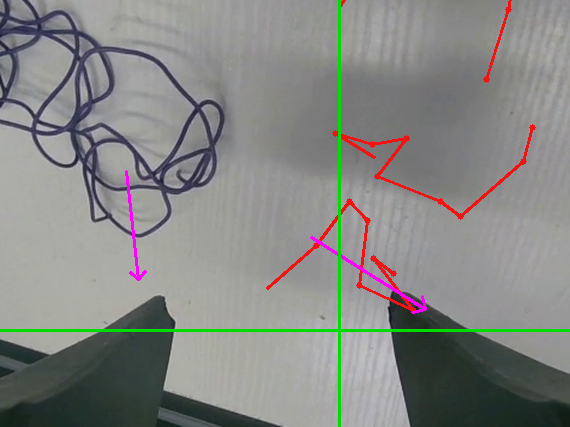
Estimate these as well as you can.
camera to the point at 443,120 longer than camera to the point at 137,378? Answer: yep
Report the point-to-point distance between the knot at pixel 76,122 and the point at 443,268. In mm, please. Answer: 185 millimetres
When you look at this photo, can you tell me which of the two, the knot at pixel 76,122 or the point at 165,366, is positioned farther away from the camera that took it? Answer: the knot at pixel 76,122
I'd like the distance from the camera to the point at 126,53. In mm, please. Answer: 209 millimetres
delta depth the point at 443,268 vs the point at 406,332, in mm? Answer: 71 millimetres
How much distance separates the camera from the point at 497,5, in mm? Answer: 162 millimetres
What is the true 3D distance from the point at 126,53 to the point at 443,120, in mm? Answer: 137 millimetres
